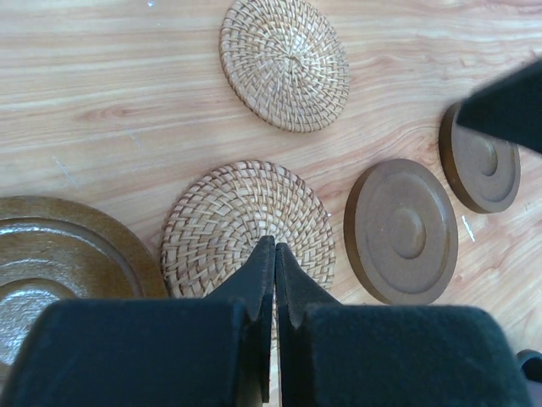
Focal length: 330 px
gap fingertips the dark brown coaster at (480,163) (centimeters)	25
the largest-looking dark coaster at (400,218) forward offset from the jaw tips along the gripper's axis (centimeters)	7
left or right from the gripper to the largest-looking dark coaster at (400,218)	right
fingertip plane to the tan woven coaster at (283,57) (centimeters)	14
